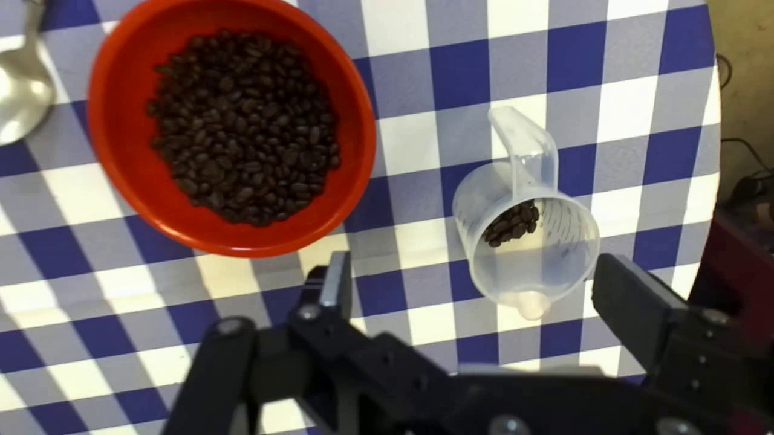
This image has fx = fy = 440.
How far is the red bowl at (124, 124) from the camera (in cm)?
25.8
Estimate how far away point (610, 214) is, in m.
0.38
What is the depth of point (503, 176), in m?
0.32
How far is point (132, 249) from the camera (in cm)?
36.0
